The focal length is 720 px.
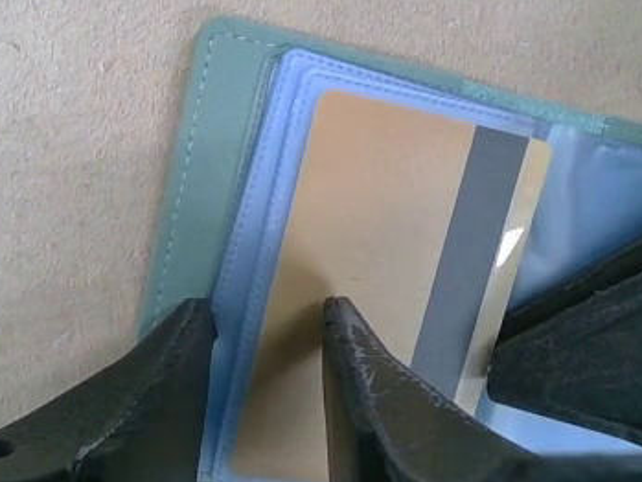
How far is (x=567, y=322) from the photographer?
0.495 ft

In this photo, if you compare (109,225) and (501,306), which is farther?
(501,306)

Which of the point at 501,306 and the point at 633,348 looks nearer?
the point at 633,348

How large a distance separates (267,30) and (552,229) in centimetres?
8.3

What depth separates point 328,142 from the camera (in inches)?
6.00

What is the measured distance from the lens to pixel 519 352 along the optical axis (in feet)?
0.516

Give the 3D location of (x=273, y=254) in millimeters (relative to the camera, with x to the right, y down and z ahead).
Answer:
(-10, 3, 155)

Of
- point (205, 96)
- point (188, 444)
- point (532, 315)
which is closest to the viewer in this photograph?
point (188, 444)

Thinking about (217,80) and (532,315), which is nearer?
(217,80)

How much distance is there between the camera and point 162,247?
5.90 inches

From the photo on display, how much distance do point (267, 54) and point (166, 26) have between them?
2.1cm

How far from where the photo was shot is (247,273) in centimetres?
15.4

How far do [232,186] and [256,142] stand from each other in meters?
0.011

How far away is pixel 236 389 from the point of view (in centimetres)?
15.9

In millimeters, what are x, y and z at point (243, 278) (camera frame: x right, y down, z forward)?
(-17, 8, 154)

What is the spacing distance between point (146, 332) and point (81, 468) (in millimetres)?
89

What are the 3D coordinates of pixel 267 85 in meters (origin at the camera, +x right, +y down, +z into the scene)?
(-0.011, -0.033, 0.148)

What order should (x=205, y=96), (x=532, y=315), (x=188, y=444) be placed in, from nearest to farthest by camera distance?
(x=188, y=444) < (x=205, y=96) < (x=532, y=315)

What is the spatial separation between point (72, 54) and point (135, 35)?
1.3cm

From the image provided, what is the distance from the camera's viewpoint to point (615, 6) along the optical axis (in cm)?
17.3

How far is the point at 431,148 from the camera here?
0.159 meters

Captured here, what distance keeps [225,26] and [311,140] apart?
0.097ft

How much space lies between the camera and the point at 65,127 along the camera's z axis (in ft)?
0.452
